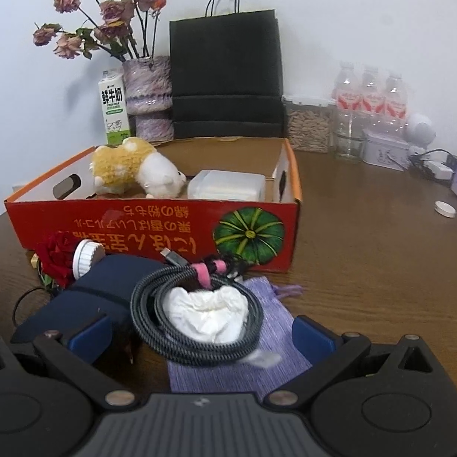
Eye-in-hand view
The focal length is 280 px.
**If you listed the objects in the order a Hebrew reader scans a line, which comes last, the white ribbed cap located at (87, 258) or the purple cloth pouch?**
the white ribbed cap

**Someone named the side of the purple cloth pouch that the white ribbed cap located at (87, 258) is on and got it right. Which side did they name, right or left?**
left

